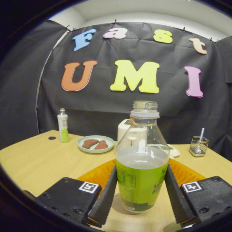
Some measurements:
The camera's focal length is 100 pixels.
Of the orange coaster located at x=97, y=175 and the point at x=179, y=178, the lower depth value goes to the point at x=179, y=178.
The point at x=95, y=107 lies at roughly 70.2 cm from the camera.
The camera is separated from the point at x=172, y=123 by 62.0 cm.
